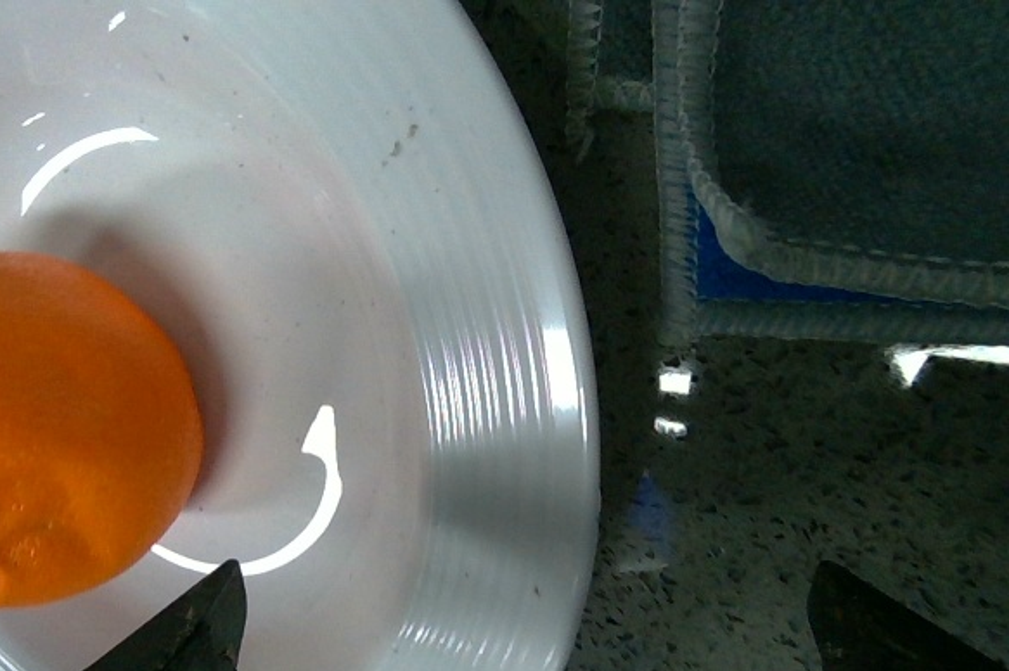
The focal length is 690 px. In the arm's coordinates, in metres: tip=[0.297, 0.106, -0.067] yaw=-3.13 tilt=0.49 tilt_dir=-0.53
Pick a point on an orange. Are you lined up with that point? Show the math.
Orange: at (52, 424)
Spot straight below the gripper: (525, 557)
Offset right in the picture ~ -0.078 m
Offset up in the picture ~ 0.016 m
Picture right, in the arm's axes = (cos(yaw), sin(yaw)) = (cos(-3.13), sin(-3.13)) = (-1.000, -0.012)
Picture up, in the arm's axes = (-sin(yaw), cos(yaw)) = (0.012, -1.000)
Move = offset right * picture right + offset up * picture up = -0.078 * (-1.000, -0.012) + 0.016 * (0.012, -1.000) = (0.078, -0.015) m
New position = tip + move = (0.297, 0.106) + (0.078, -0.015) = (0.375, 0.091) m
Distance to move = sqrt(0.078**2 + (-0.015)**2) = 0.079 m
Lined up (within 0.02 m)? 0.079 >= 0.02, so no
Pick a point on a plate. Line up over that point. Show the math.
Plate: at (307, 180)
Spot straight below the gripper: (525, 557)
Offset right in the picture ~ -0.048 m
Offset up in the picture ~ 0.057 m
Picture right, in the arm's axes = (cos(yaw), sin(yaw)) = (cos(-3.13), sin(-3.13)) = (-1.000, -0.012)
Picture up, in the arm's axes = (-sin(yaw), cos(yaw)) = (0.012, -1.000)
Move = offset right * picture right + offset up * picture up = -0.048 * (-1.000, -0.012) + 0.057 * (0.012, -1.000) = (0.049, -0.056) m
New position = tip + move = (0.297, 0.106) + (0.049, -0.056) = (0.346, 0.050) m
Distance to move = sqrt(0.049**2 + (-0.056)**2) = 0.074 m
Lined up before the move (within 0.02 m)? 0.074 >= 0.02, so no
